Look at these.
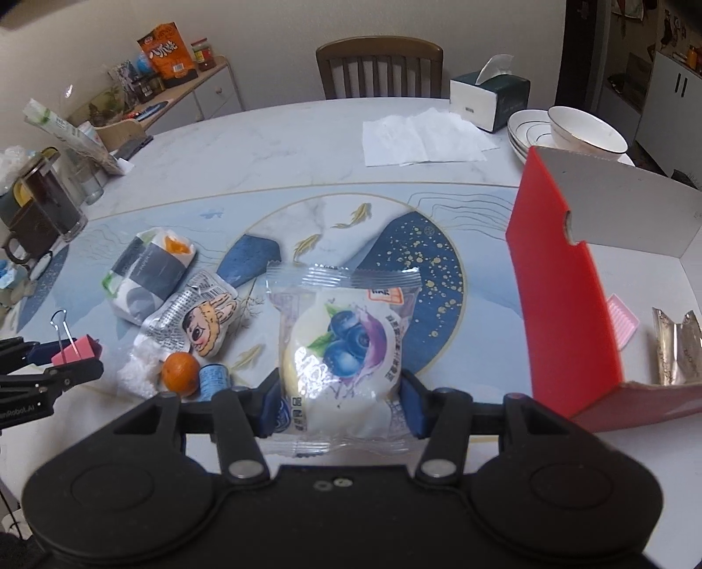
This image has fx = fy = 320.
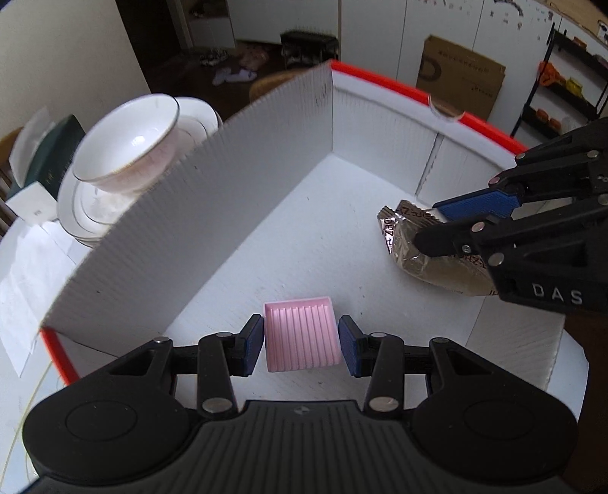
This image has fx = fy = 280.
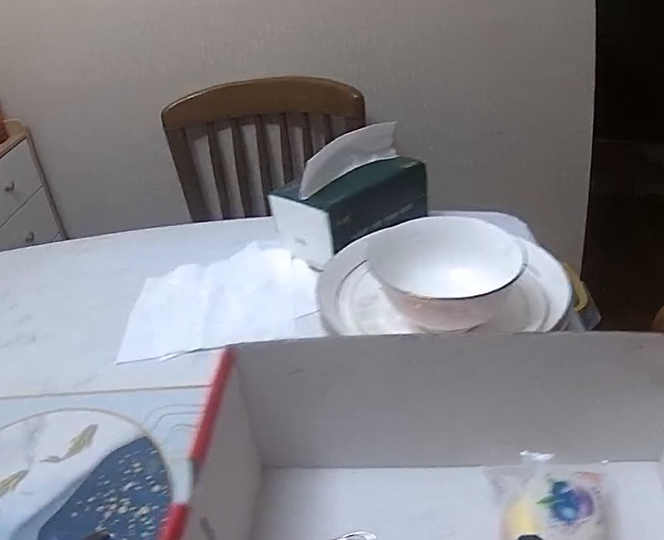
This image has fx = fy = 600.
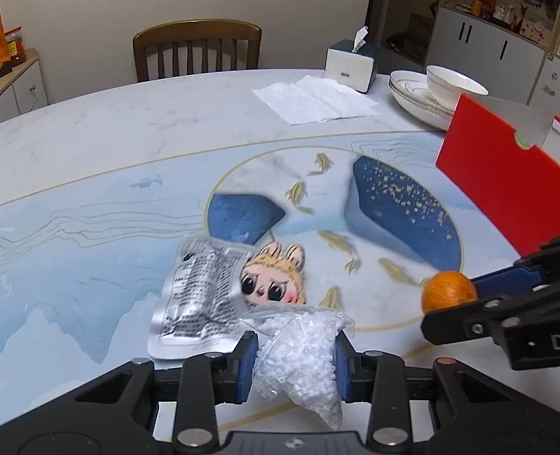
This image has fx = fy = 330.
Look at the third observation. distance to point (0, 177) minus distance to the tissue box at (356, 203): 64.7 centimeters
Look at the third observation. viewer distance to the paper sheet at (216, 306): 58.5 centimeters
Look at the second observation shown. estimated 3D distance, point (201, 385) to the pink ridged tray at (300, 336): 9.2 centimeters
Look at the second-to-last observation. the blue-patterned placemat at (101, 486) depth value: 40.7 centimeters
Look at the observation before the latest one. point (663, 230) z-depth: 212.6 centimeters
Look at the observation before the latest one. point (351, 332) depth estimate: 45.8 centimeters
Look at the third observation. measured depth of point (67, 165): 141.2 centimeters
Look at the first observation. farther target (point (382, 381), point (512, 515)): Point (382, 381)
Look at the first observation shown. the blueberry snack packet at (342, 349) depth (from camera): 12.5 centimeters
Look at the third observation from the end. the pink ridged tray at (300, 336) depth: 15.5 centimeters
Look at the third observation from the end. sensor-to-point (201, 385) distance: 6.8 centimeters
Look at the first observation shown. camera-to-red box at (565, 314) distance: 17.5 centimeters
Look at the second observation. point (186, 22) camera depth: 189.7 centimeters
